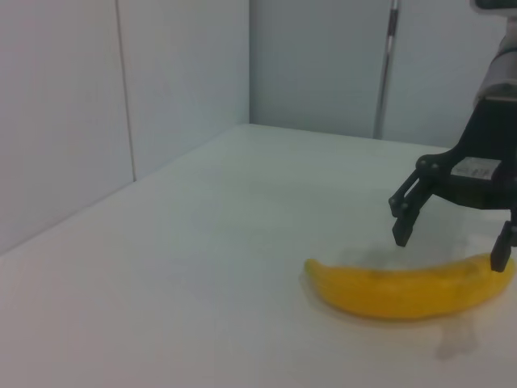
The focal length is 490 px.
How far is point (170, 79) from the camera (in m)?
0.696
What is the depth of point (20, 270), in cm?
45.4
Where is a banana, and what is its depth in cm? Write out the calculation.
Location: (388, 293)
Edges: (315, 290), (507, 285)
Size in pixels = sqrt((507 - 315)^2 + (290 - 285)^2) = 192 px
True size ≈ 16.5 cm
Distance = focal length * true size / size in pixels = 490 * 16.5 / 192 = 42.1 cm
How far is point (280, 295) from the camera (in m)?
0.416
